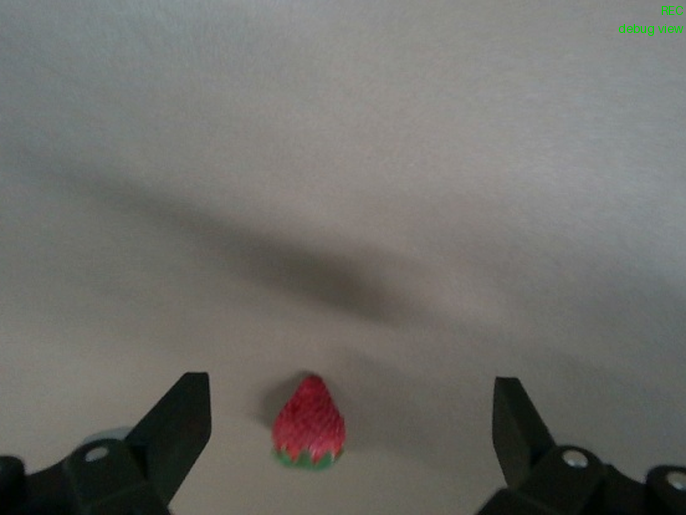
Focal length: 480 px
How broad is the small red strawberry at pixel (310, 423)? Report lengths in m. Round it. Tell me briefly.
Best guess: 0.03 metres.
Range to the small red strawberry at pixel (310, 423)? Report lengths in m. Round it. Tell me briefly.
It's roughly 0.21 metres from the lens.
